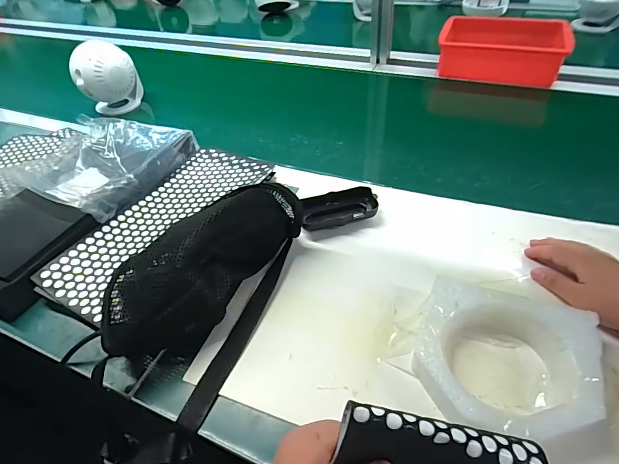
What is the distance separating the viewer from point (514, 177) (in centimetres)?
55.1

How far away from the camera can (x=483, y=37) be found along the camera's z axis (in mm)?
840

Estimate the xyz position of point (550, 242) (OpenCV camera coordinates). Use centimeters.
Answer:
(28.2, 1.3, 43.9)

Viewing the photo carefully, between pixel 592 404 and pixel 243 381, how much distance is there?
0.30m

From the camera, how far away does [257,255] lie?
45.9 centimetres

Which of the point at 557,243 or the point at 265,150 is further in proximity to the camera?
the point at 265,150

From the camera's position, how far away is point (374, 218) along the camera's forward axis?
51.1 cm

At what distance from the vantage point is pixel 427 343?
34.3 cm

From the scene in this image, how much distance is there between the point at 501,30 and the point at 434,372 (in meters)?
0.83

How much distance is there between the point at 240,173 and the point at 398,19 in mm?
1173

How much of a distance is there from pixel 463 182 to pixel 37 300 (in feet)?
1.95

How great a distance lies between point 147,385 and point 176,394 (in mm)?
34

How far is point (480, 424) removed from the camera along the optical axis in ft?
0.95

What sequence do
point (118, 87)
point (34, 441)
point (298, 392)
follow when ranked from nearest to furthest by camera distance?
point (298, 392), point (118, 87), point (34, 441)

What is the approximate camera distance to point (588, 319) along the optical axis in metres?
0.34

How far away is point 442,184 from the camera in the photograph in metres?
0.57

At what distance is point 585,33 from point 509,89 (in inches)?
18.75

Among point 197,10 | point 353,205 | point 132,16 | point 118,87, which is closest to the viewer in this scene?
point 353,205

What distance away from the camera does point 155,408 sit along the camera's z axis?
35.6cm

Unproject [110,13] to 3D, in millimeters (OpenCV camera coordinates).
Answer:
(-852, -938, 1606)

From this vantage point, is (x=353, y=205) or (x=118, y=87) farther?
(x=118, y=87)

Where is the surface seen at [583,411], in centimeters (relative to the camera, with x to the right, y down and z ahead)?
(21.6, 14.2, 29.6)

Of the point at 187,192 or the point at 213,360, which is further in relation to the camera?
the point at 187,192
